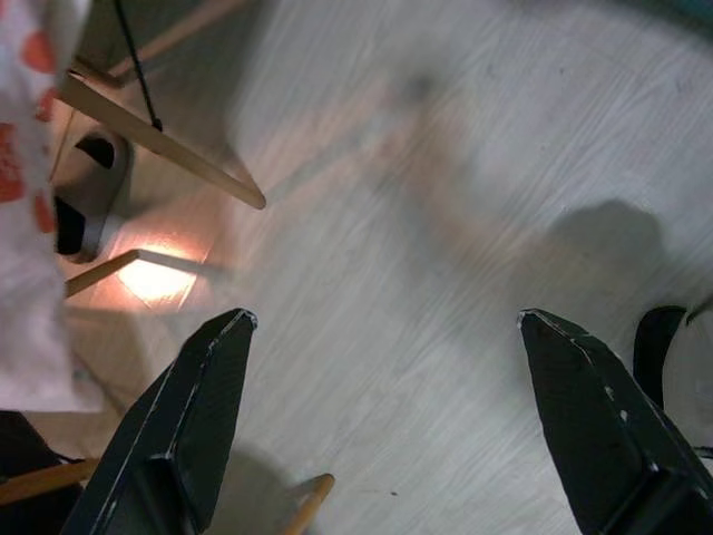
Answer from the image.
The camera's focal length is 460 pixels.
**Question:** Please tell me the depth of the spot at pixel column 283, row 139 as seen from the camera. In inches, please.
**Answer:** ~26.5 in

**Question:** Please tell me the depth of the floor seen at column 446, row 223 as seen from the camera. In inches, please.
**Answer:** ~24.1 in

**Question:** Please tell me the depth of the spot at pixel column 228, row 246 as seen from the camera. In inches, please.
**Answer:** ~29.2 in

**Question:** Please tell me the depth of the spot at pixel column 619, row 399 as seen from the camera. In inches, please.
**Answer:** ~2.9 in

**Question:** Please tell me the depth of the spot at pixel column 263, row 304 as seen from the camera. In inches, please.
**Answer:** ~28.9 in

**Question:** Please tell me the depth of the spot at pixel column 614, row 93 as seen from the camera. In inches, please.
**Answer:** ~20.6 in

